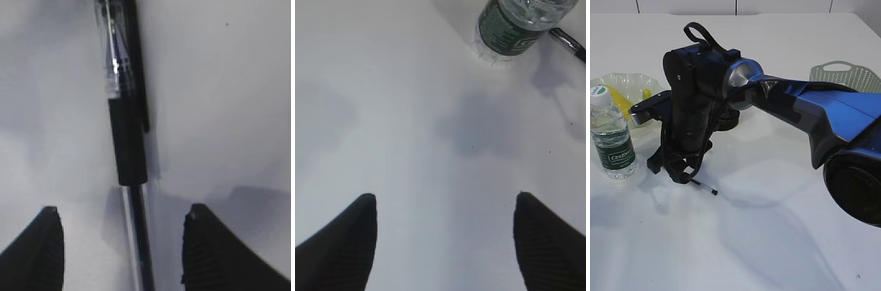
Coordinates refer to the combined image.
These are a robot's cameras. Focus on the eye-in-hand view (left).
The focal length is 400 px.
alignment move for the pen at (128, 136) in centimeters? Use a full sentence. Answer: For the TCP to aim directly at the pen at (128, 136), the required in-plane correction is 0.3 cm right and 1.7 cm up.
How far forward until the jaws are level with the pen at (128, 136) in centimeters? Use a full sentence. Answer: In the pointing direction, the distance still to close between the jaws and the pen at (128, 136) is 2.1 cm.
